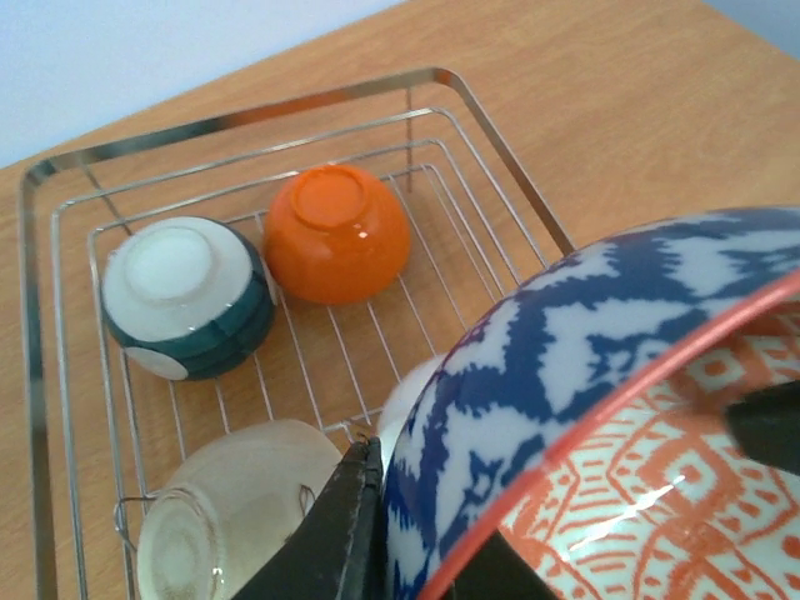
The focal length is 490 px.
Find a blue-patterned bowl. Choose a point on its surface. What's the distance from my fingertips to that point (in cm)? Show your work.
Where the fingertips would meet: pixel (399, 469), depth ~ 9.5 cm
Blue-patterned bowl: pixel (620, 313), depth ~ 5.6 cm
Ahead = object depth - fingertip depth = 5.6 - 9.5 = -3.9 cm
Right of the fingertips ~ 2.5 cm
Down from the fingertips ~ -3.2 cm
Straight-line distance = sqrt(ahead**2 + right**2 + down**2) = sqrt((-3.9)**2 + 2.5**2 + (-3.2)**2) = 5.6 cm
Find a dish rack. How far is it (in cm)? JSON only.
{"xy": [326, 368], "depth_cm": 37.1}
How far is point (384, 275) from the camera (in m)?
0.361
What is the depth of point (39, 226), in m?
0.420
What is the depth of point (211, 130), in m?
0.341
